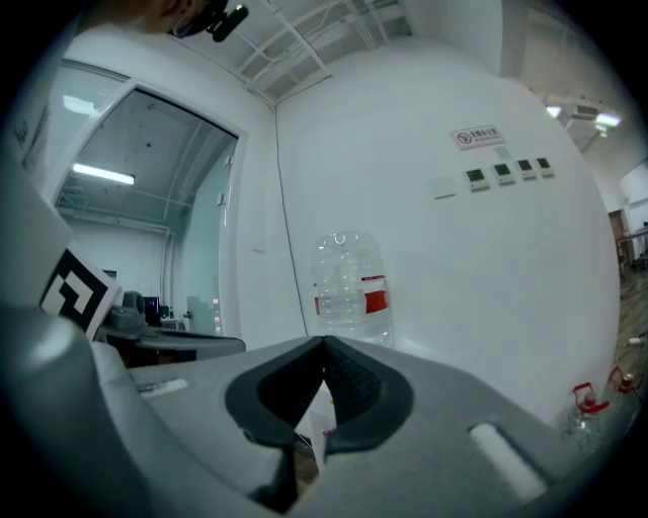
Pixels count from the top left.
How far away does the bottle at column 348, row 285 sit from the point where this was shot?
=> 0.427 metres
Any idea how far pixel column 340, row 143 is from the bottle at column 348, row 285?
=> 0.833 metres
Tell me the distance between the camera and pixel column 227, row 319.
=> 0.696 metres
Is pixel column 187, row 299 nearer the camera than pixel column 340, row 143, or is it the reverse?
=> pixel column 340, row 143
So how far is pixel column 237, row 286 from pixel column 290, row 267?
=> 0.320 metres
Camera distance of pixel column 290, row 267?
=> 0.858 metres
Report the depth value at pixel column 237, row 286.
=> 0.781 metres
